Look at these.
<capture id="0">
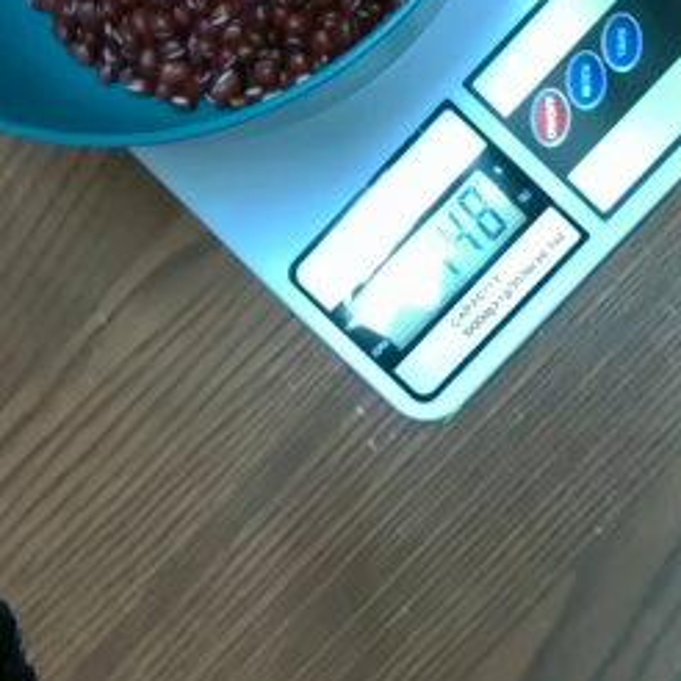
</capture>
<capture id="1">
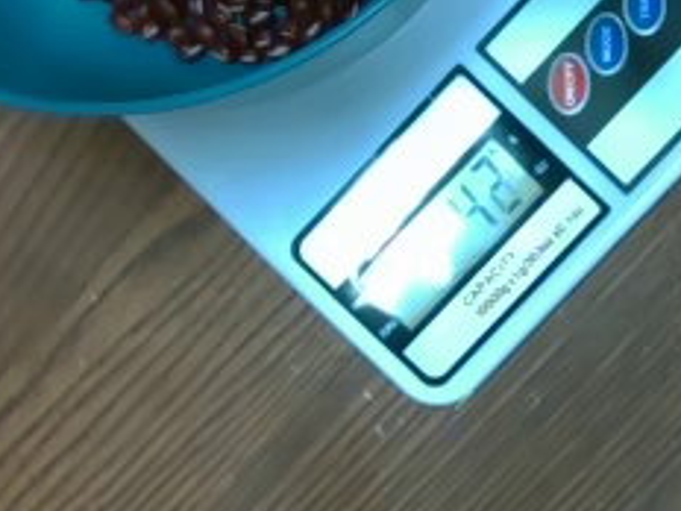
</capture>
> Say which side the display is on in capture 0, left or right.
right
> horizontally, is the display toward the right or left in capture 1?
right
